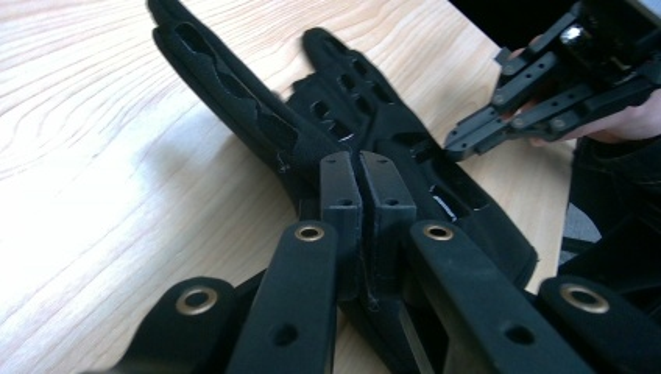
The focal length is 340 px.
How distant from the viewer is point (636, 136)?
247 millimetres

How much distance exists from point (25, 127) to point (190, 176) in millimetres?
69

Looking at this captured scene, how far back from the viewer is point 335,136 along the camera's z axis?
198 mm

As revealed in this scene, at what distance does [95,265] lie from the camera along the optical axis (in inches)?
5.15

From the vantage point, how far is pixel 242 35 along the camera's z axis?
226 mm

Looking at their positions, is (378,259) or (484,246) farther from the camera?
(484,246)

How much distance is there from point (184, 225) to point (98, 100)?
0.076 m

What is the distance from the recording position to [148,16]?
200 millimetres

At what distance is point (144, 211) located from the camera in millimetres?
148

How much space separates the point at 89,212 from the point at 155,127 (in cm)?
5.2

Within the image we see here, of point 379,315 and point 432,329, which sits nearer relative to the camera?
point 432,329

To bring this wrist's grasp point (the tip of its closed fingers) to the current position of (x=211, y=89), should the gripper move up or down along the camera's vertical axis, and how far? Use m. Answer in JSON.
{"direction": "up", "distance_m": 0.039}

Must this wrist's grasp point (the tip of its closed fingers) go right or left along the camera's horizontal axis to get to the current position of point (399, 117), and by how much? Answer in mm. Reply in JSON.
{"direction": "right", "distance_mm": 37}

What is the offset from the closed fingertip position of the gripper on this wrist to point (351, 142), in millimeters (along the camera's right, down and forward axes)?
(3, -28, 90)

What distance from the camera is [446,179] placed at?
0.732 ft

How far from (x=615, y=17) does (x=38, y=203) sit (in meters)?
0.294

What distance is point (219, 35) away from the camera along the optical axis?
21.7cm

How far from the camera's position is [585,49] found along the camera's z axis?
0.206 metres

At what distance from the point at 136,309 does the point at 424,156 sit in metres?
0.180

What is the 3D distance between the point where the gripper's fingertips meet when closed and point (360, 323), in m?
0.071

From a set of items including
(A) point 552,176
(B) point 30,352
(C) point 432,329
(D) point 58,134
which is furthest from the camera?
(A) point 552,176

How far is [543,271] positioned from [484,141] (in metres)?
0.110

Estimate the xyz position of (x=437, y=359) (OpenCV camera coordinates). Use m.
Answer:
(0.021, 0.034, 0.066)

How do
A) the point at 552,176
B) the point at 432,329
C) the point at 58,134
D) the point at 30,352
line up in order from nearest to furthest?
the point at 432,329 < the point at 30,352 < the point at 58,134 < the point at 552,176

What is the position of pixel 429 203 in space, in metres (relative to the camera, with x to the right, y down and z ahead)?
(0.060, 0.010, 0.205)

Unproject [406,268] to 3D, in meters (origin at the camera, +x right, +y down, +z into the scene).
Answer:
(0.018, 0.020, 0.081)
